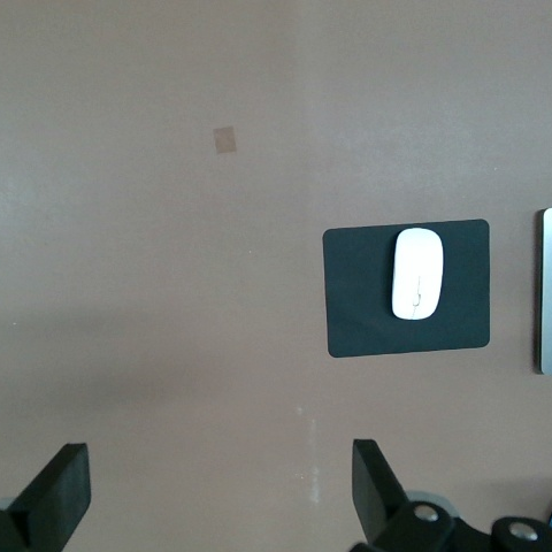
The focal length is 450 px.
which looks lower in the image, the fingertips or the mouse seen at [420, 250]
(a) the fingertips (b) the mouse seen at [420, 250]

(a)

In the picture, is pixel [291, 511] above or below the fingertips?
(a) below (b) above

(a)

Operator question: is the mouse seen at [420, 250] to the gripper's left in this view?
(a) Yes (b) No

(b)

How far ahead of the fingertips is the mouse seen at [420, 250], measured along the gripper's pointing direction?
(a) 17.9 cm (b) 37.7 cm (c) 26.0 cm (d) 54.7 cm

(b)

